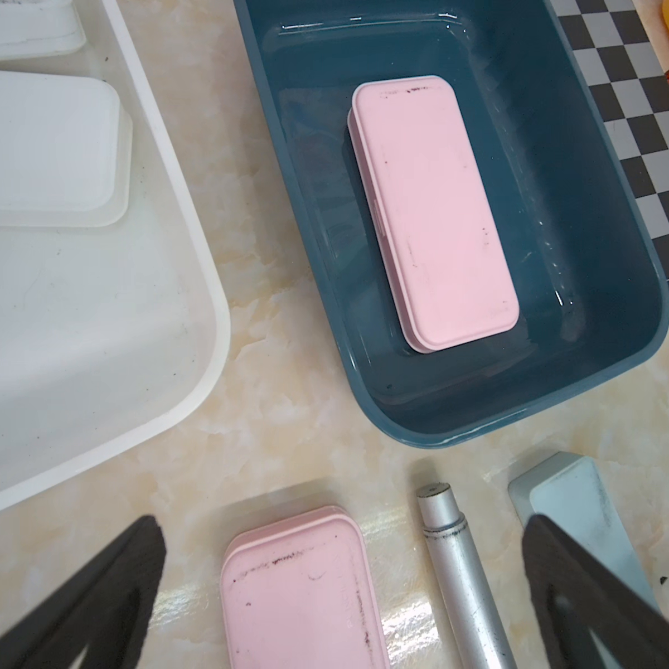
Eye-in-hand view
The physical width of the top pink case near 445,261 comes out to 9.0 cm.
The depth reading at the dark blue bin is 31.5 cm.
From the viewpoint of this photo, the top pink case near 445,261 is 27.0 cm away.
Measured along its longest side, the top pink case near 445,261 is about 19.4 cm.
